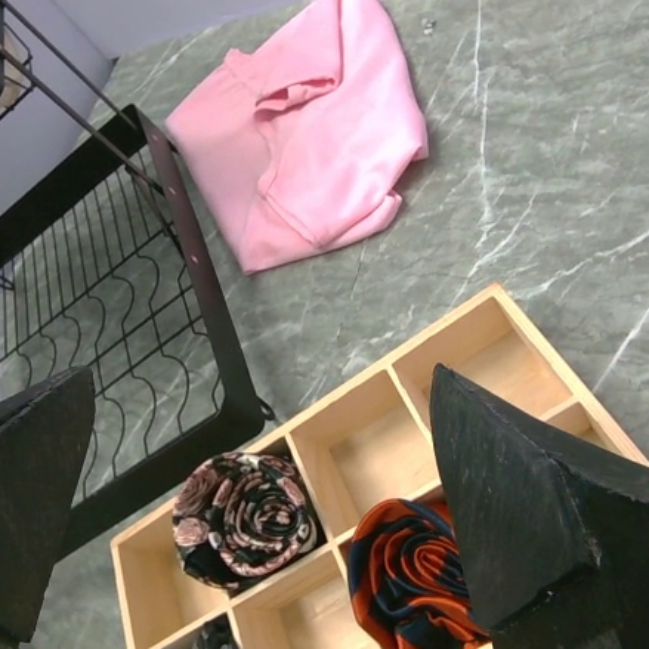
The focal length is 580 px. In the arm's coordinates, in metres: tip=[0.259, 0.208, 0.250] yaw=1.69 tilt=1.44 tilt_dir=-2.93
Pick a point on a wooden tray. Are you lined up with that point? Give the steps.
Wooden tray: at (361, 445)
Where the gripper would land, going straight down: (503, 528)
Offset right in the picture ≈ -0.081 m
Offset up in the picture ≈ 0.059 m
Picture right, in the arm's axes = (cos(yaw), sin(yaw)) = (cos(1.69), sin(1.69)) = (-0.119, 0.993)
Picture up, in the arm's axes = (-sin(yaw), cos(yaw)) = (-0.993, -0.119)
Move = offset right × picture right + offset up × picture up = -0.081 × (-0.119, 0.993) + 0.059 × (-0.993, -0.119) = (-0.049, -0.087) m
Target = tip + move = (0.259, 0.208) + (-0.049, -0.087) = (0.210, 0.121) m
Length of the move = √((-0.049)² + (-0.087)²) = 0.100 m
Lined up (within 0.02 m)? 0.100 ≥ 0.02, so no
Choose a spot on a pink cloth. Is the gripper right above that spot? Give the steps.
Pink cloth: at (299, 136)
Where the gripper would land, going straight down: (503, 528)
Offset right in the picture ≈ -0.109 m
Offset up in the picture ≈ 0.339 m
Picture right, in the arm's axes = (cos(yaw), sin(yaw)) = (cos(1.69), sin(1.69)) = (-0.119, 0.993)
Picture up, in the arm's axes = (-sin(yaw), cos(yaw)) = (-0.993, -0.119)
Move = offset right × picture right + offset up × picture up = -0.109 × (-0.119, 0.993) + 0.339 × (-0.993, -0.119) = (-0.324, -0.149) m
Target = tip + move = (0.259, 0.208) + (-0.324, -0.149) = (-0.065, 0.059) m
Length of the move = √((-0.324)² + (-0.149)²) = 0.357 m
Lined up (within 0.02 m)? 0.357 ≥ 0.02, so no
